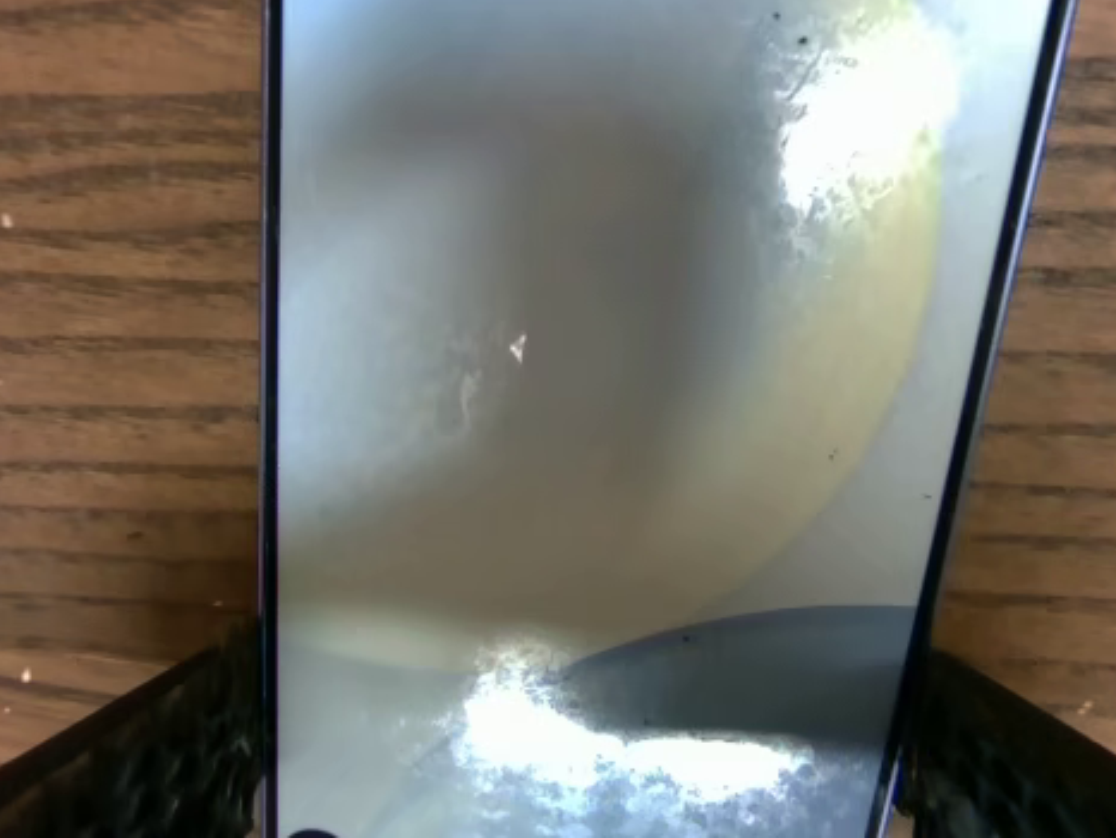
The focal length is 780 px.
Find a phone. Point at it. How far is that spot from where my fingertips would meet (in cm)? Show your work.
Where the fingertips would meet: pixel (580, 684), depth ≈ 9.5 cm
Phone: pixel (647, 195), depth ≈ 8.2 cm
Ahead = object depth - fingertip depth = 8.2 - 9.5 = -1.3 cm
Right of the fingertips ≈ 0.7 cm
Down from the fingertips ≈ -5.6 cm
Total distance = sqrt(ahead^2 + right^2 + down^2) = sqrt((-1.3)^2 + 0.7^2 + (-5.6)^2) = 5.8 cm
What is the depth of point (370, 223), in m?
0.09
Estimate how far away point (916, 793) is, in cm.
9.1
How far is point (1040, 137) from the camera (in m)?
0.08
